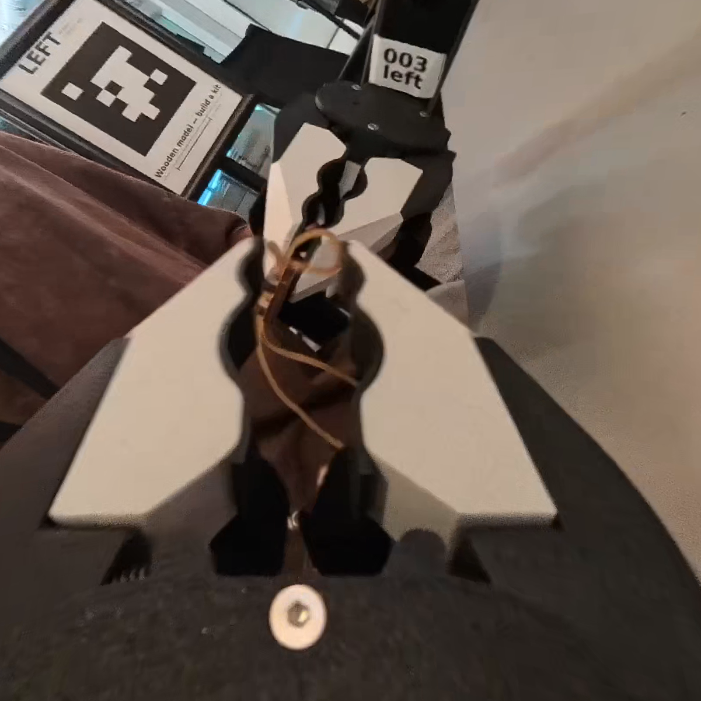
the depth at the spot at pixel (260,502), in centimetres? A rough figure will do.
around 27 centimetres

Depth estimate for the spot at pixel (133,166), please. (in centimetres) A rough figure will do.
around 58 centimetres

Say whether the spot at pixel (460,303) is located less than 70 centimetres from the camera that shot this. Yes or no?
yes

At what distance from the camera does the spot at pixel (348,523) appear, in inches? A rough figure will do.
around 10 inches

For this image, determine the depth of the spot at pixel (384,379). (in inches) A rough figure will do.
around 3 inches

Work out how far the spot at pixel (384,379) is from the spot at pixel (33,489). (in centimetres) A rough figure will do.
around 6 centimetres

